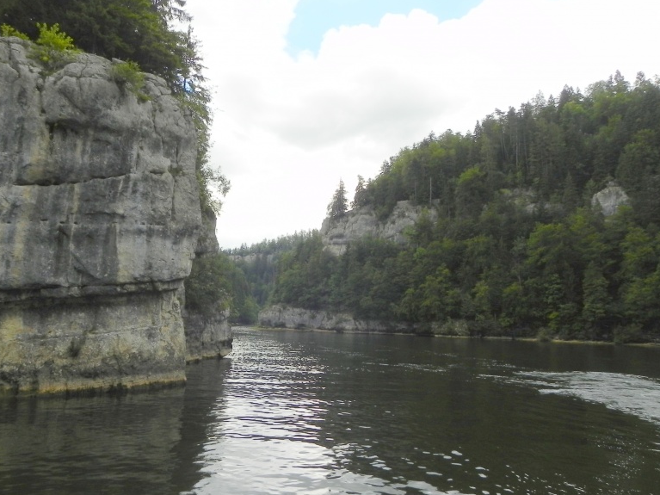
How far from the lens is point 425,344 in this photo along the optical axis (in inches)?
2557

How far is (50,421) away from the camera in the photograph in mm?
15708

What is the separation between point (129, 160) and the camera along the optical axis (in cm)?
2215

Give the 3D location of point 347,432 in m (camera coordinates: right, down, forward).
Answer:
(0.55, 5.97, 15.88)

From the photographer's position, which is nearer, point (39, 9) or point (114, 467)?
point (114, 467)

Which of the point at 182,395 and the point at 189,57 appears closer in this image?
the point at 182,395

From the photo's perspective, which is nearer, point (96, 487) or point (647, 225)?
point (96, 487)

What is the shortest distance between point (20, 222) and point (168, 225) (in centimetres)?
592

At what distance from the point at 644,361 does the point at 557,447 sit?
111 feet

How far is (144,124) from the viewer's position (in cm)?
2284

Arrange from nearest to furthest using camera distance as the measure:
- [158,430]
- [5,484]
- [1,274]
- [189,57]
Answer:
[5,484], [158,430], [1,274], [189,57]

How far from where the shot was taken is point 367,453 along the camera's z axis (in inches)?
536

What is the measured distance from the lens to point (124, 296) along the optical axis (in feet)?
72.4

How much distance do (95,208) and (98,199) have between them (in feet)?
1.48

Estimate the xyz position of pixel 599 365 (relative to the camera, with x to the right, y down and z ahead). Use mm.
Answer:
(20597, 9019, 37800)

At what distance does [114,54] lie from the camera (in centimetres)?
2782

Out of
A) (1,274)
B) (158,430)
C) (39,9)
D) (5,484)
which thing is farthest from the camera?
(39,9)

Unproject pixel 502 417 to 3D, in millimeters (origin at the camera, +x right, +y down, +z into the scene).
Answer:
(6424, 6366, 18443)

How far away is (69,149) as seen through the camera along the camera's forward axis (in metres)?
21.0

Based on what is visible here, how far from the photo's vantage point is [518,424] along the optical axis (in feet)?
57.0

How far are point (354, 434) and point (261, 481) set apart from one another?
4.97 m

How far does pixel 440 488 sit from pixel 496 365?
28.7 metres

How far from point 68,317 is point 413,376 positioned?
1946 centimetres
